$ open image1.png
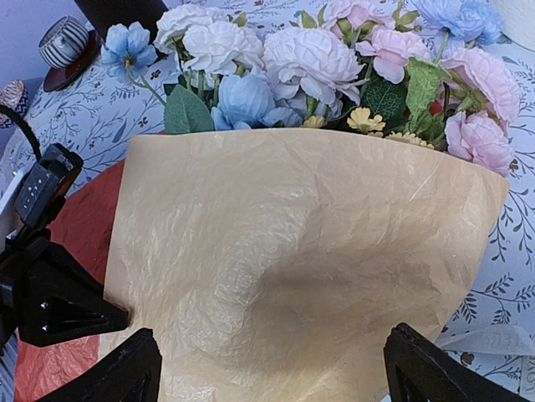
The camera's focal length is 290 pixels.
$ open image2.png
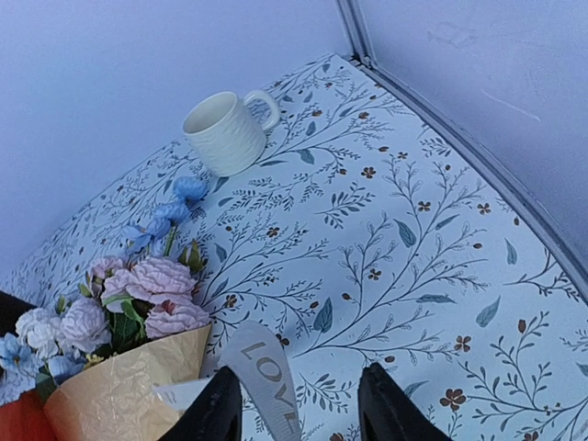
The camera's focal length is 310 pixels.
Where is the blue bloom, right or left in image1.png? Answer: Left
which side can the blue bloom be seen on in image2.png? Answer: Left
